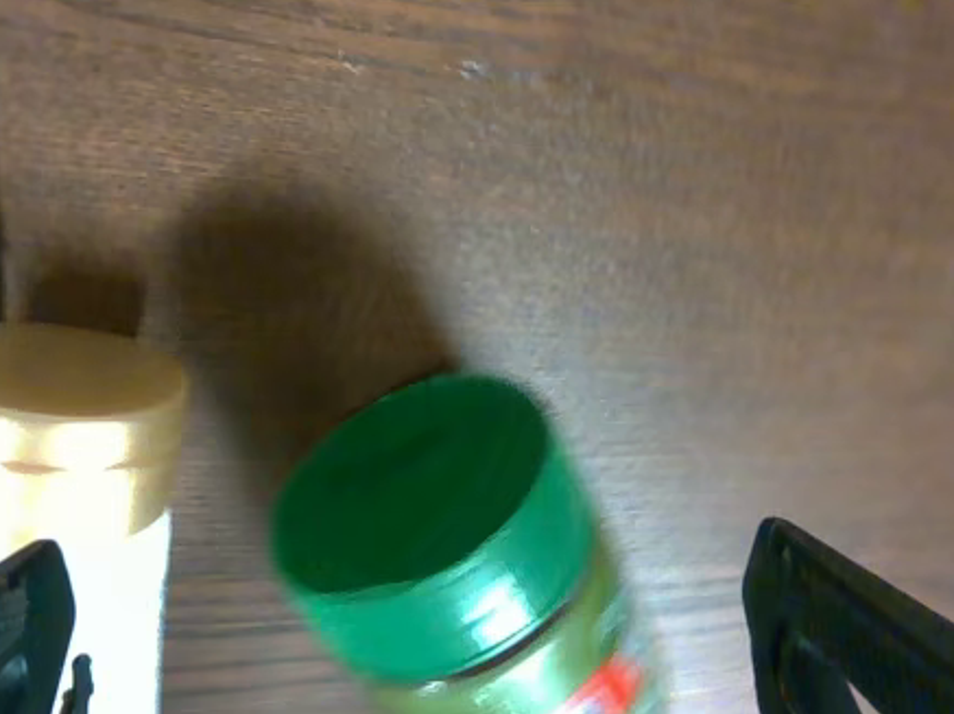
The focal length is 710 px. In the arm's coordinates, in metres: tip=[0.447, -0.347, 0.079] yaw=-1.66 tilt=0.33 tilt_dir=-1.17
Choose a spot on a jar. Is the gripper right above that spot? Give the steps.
Jar: at (446, 564)
Where the gripper would land: (286, 366)
Offset right in the picture ≈ 0.017 m
Offset up in the picture ≈ -0.016 m
Picture right, in the arm's axes = (cos(yaw), sin(yaw)) = (cos(-1.66), sin(-1.66)) = (-0.089, -0.996)
Picture up, in the arm's axes = (-sin(yaw), cos(yaw)) = (0.996, -0.089)
Move = offset right × picture right + offset up × picture up = 0.017 × (-0.089, -0.996) + (-0.016) × (0.996, -0.089) = (-0.017, -0.016) m
New position = tip + move = (0.447, -0.347) + (-0.017, -0.016) = (0.430, -0.363) m
Length of the move = √((-0.017)² + (-0.016)²) = 0.023 m
Lined up (within 0.02 m)? 0.023 ≥ 0.02, so no
